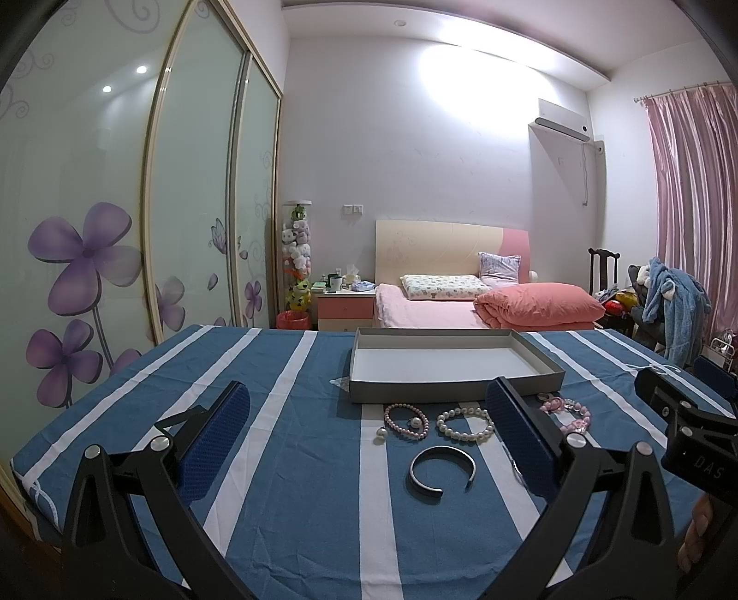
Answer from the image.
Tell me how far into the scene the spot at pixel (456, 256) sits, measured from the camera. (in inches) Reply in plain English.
The spot at pixel (456, 256) appears at a camera distance of 94.9 in.
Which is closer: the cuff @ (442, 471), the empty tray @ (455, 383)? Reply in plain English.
Of the cuff @ (442, 471) and the empty tray @ (455, 383), the shallower in depth is the cuff.
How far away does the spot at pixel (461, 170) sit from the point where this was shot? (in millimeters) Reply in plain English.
The distance from the camera to the spot at pixel (461, 170) is 2324 mm.
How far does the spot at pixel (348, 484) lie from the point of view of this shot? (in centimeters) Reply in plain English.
The spot at pixel (348, 484) is at a depth of 22.4 cm.
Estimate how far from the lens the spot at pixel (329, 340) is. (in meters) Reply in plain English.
From the lens, the spot at pixel (329, 340) is about 0.566 m away.
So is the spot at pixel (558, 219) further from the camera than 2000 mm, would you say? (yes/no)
yes
